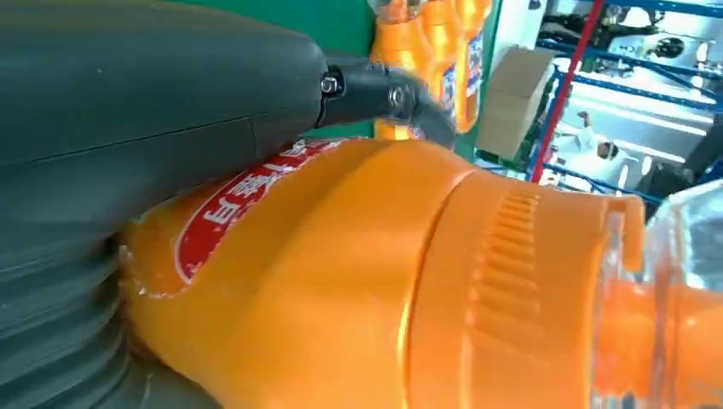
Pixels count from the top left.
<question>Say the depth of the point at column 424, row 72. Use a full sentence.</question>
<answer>The z-distance from the camera to the point at column 424, row 72 is 400 millimeters.</answer>
